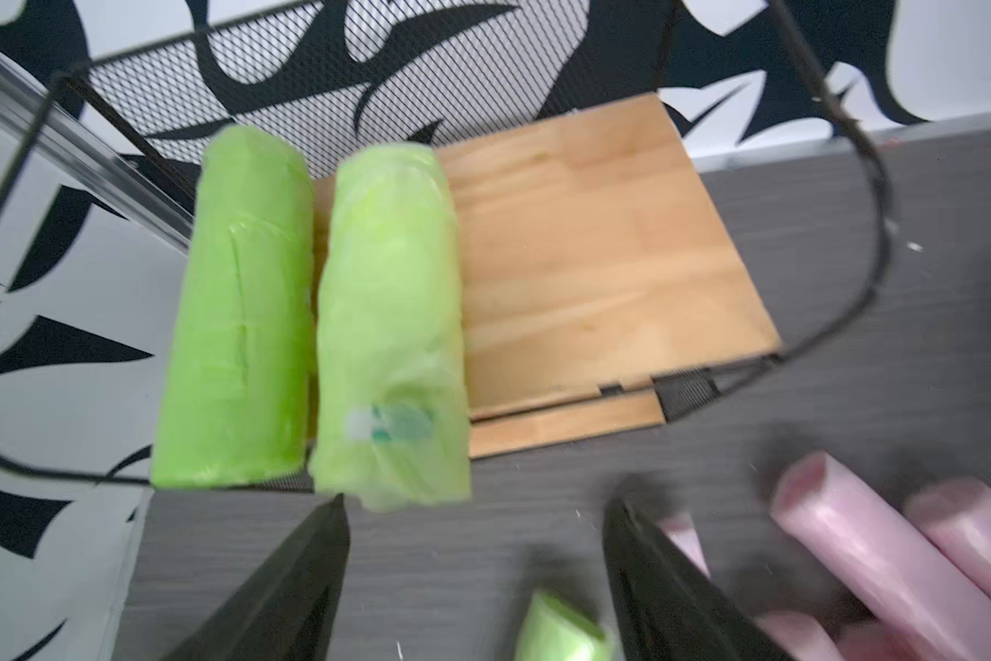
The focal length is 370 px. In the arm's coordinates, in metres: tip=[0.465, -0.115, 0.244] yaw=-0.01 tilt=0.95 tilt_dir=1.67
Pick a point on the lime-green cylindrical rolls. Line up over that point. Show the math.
Lime-green cylindrical rolls: at (237, 317)
Where the gripper would land: (510, 519)
Error right in the image ≈ -0.093 m
Error up in the image ≈ 0.068 m
Image right, in the arm's axes = (cos(yaw), sin(yaw)) = (cos(-0.01), sin(-0.01)) = (1.000, -0.010)
Image up, in the arm's axes = (-sin(yaw), cos(yaw)) = (0.010, 1.000)
Move = error right × image right + error up × image up = -0.093 × (1.000, -0.010) + 0.068 × (0.010, 1.000) = (-0.092, 0.069) m
New position = tip + move = (0.465, -0.115) + (-0.092, 0.069) = (0.373, -0.046) m
Length of the move = √((-0.092)² + 0.069²) = 0.115 m
Already lined up (within 0.02 m)? 0.115 ≥ 0.02, so no
